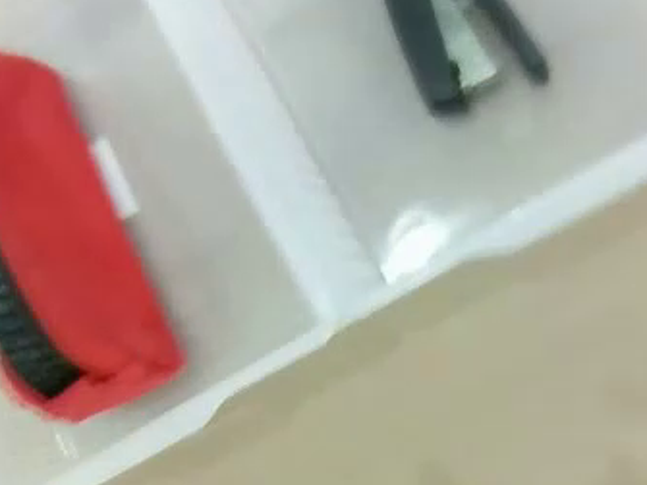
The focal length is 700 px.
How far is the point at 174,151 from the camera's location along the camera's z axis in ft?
1.24

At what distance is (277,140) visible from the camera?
1.043 ft

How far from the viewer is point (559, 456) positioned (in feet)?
0.99

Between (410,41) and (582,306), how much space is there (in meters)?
0.14

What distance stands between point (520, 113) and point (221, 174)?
0.16 meters

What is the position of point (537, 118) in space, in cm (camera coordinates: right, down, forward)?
(10.1, -6.0, 32.1)

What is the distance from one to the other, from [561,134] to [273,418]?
19.9 centimetres

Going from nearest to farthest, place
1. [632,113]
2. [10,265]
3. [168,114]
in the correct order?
1. [10,265]
2. [632,113]
3. [168,114]

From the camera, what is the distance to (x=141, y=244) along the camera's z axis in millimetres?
377

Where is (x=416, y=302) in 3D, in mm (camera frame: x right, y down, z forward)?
(44, 28, 332)

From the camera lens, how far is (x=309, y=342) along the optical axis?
268 mm

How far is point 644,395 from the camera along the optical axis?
29.5 centimetres

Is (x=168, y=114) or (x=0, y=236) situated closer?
(x=0, y=236)

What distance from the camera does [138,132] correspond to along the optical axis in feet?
1.26

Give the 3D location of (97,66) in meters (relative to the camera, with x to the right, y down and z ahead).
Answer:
(-0.134, -0.107, 0.399)

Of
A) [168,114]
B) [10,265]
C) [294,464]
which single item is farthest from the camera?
[168,114]

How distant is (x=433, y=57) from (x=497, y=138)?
0.05 meters

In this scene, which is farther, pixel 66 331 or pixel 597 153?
pixel 597 153

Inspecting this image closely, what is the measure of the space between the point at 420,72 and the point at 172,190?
0.15 metres

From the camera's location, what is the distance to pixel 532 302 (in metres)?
0.32

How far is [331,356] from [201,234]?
94 millimetres

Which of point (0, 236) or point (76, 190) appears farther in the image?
point (76, 190)

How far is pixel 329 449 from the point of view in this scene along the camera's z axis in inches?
13.26
